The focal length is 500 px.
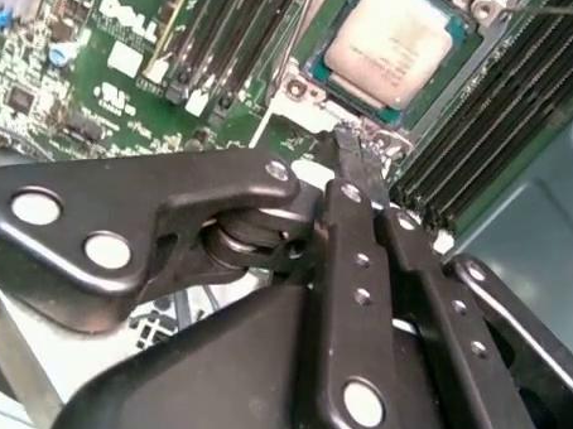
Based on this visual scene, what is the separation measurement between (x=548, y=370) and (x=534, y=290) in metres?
0.11

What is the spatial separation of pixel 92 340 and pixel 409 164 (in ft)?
0.64

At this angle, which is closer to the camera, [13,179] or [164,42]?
[13,179]

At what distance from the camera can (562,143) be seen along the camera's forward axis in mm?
222

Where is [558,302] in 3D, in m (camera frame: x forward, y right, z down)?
(0.183, 0.102, 0.033)

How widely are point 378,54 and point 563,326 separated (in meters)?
0.13

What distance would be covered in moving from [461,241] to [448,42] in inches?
4.10

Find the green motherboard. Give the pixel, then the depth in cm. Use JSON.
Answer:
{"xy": [95, 59], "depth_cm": 22.7}

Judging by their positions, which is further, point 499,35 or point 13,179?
point 499,35

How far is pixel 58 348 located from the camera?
66mm

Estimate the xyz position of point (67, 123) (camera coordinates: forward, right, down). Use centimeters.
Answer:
(24.2, -10.5, -4.4)

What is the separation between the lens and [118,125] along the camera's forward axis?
0.798ft

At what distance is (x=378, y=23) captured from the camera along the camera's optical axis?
0.654 ft

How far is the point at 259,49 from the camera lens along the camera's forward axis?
0.21 m

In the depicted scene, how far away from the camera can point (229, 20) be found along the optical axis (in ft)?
0.69

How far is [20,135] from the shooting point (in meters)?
0.25

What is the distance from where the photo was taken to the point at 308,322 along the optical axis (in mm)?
79

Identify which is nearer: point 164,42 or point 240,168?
point 240,168
